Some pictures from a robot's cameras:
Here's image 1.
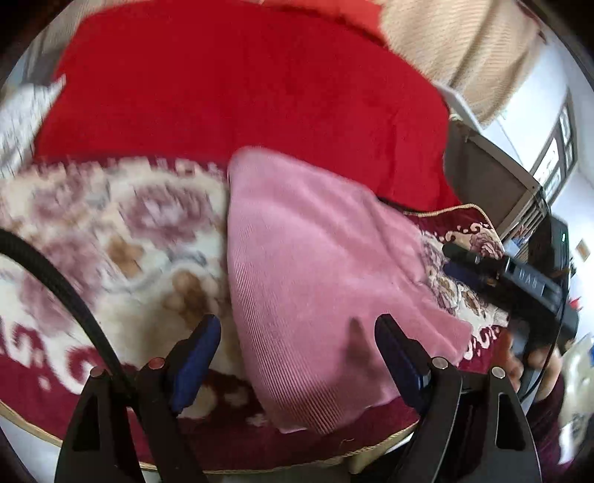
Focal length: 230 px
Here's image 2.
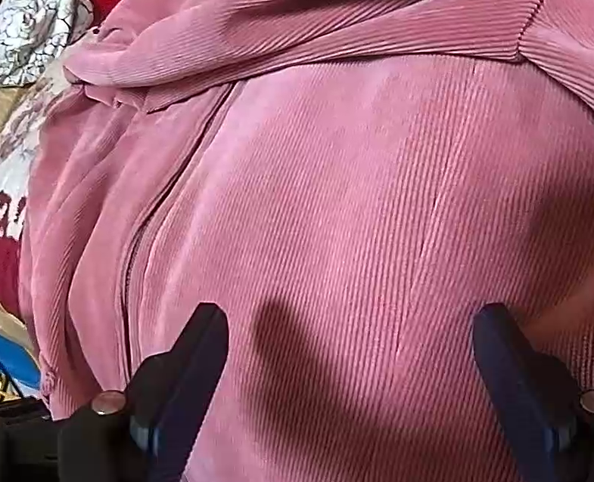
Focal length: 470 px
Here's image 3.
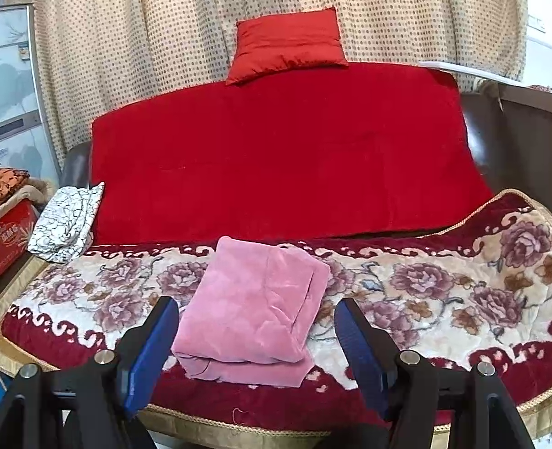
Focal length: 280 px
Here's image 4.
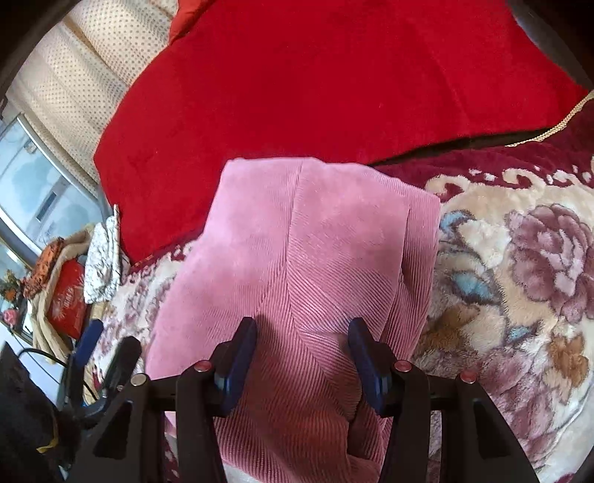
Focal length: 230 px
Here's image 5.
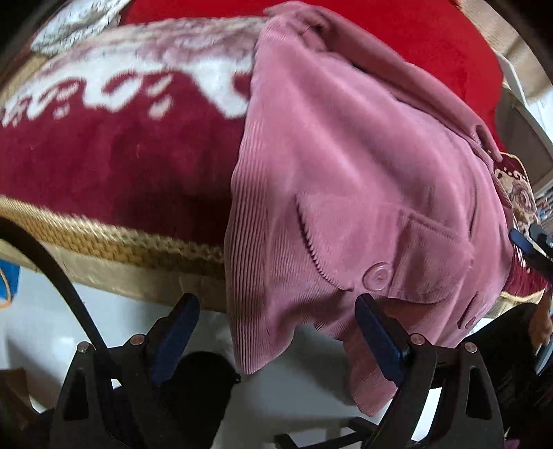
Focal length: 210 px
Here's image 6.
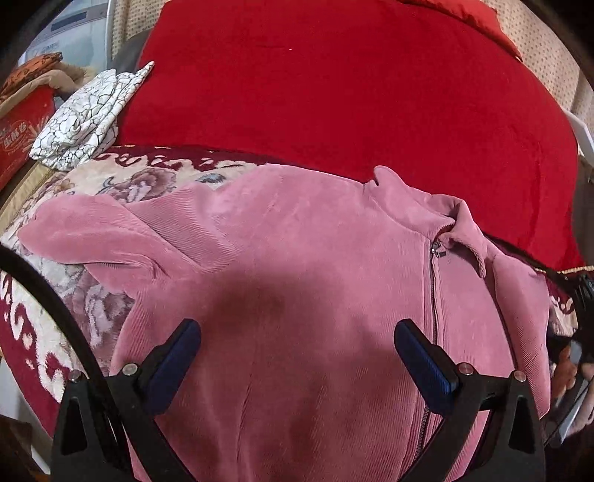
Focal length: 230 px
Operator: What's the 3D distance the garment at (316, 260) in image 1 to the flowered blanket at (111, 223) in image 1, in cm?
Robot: Roughly 23.9 centimeters
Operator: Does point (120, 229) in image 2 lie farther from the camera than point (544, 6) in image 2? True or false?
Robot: True
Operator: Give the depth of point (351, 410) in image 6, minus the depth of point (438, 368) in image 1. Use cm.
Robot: 4.5 centimeters
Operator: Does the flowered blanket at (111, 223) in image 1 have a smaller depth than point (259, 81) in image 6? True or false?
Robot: True
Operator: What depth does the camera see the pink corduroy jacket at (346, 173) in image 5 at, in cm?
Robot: Roughly 11.0 centimeters
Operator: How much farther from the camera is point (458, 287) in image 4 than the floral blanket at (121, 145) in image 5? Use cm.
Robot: 4.8 centimeters
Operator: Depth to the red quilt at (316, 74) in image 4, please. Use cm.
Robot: Roughly 26.8 centimeters
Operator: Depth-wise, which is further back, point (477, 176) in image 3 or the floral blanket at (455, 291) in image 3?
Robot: Point (477, 176) in image 3
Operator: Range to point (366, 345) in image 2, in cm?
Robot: Roughly 12.1 centimeters
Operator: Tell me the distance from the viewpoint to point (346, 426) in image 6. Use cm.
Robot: Roughly 10.5 centimeters
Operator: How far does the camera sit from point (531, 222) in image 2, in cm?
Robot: Roughly 10.5 centimeters
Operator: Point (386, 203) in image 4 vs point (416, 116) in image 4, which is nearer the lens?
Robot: Point (386, 203) in image 4
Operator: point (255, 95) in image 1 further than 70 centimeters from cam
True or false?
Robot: False
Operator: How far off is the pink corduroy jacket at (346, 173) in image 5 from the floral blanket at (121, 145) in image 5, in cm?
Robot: Roughly 14.1 centimeters
